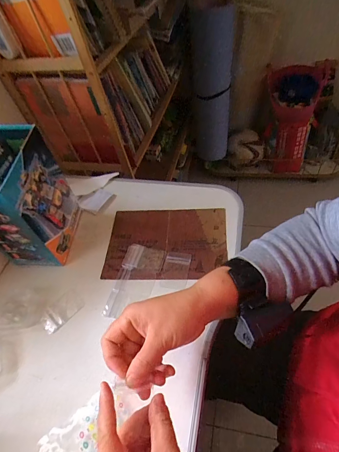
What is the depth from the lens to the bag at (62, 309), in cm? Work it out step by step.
Edges: (43, 327), (79, 295)
Actual span across the view ≈ 7.1 cm
Span in the image = √((79 − 43)² + (327 − 295)²) = 48 px
Focal length ≈ 280 px
Distance = focal length × actual span ÷ span in the image = 280 × 7.1 ÷ 48 = 41.4 cm
